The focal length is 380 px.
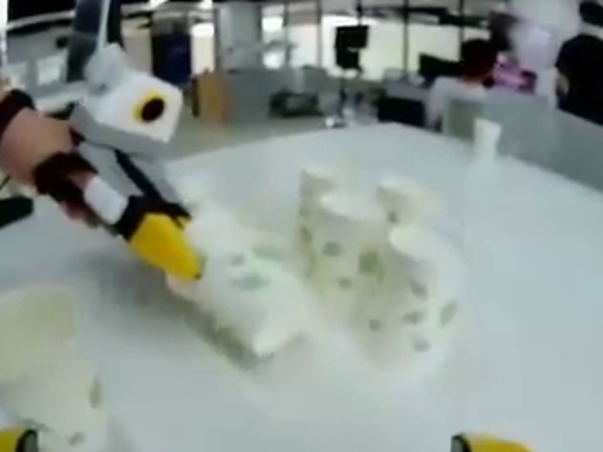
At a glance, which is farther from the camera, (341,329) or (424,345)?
(341,329)

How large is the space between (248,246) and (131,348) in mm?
114

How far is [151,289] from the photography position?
0.309m

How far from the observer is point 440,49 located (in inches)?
189.89

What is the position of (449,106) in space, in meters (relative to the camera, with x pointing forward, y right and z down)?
(1.917, 0.825, -0.663)

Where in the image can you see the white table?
(580,425)

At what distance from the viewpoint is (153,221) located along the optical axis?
0.224 meters

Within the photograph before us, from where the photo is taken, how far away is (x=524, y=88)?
2.353 meters

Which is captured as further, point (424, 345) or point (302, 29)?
point (302, 29)

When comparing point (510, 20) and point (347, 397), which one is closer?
point (347, 397)

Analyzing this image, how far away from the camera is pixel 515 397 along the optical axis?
0.697ft

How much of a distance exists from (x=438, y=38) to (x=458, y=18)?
44.9cm

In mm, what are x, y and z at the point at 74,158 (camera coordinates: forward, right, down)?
(234, -158, -53)

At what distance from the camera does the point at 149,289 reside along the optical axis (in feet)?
1.014

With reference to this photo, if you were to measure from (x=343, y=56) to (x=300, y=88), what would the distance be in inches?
41.21

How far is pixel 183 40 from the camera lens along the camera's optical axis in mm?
5141

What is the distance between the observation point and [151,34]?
5022mm

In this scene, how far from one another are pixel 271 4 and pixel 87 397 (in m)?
6.406
